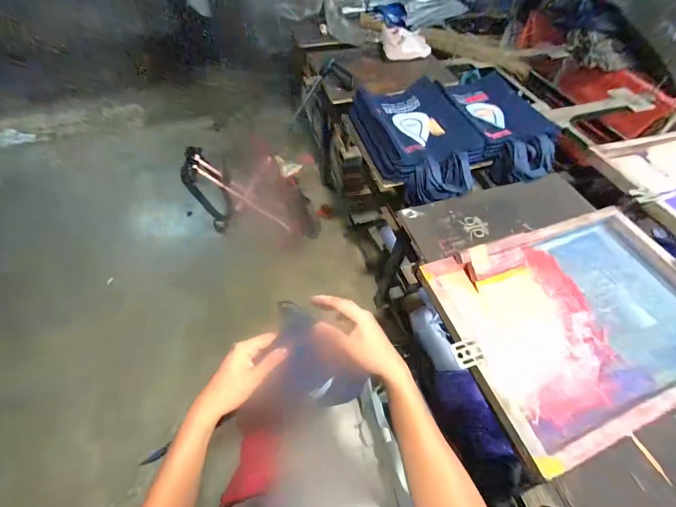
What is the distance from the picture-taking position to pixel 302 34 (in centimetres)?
161.6

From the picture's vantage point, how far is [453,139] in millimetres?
1010

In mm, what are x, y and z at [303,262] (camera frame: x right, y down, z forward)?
(-234, 64, 1993)

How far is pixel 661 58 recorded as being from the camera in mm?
1811

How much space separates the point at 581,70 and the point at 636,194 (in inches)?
68.05

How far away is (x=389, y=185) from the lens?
0.982 m

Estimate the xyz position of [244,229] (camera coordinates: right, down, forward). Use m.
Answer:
(-0.618, -0.160, 1.952)

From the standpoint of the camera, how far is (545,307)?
2.407 feet

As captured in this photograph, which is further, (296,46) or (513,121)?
(296,46)

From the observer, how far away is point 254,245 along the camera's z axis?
6.587 ft

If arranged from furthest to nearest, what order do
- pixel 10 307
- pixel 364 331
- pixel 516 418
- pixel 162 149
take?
1. pixel 162 149
2. pixel 10 307
3. pixel 516 418
4. pixel 364 331

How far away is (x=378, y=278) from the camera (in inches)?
70.33

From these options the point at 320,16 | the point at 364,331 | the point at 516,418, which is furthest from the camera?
the point at 320,16

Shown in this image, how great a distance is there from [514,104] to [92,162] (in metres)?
2.167

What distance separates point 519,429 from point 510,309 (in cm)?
25.9

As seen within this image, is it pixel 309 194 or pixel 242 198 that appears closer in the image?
pixel 242 198

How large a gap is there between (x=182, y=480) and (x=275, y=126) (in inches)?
82.54

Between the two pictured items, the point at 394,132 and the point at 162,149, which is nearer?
the point at 394,132

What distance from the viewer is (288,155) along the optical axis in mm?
2210

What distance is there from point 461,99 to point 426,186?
53.5 cm

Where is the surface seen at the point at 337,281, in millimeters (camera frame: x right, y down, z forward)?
(-4, 174, 1853)

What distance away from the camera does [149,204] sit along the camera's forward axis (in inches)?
71.81

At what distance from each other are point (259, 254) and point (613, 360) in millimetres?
1800
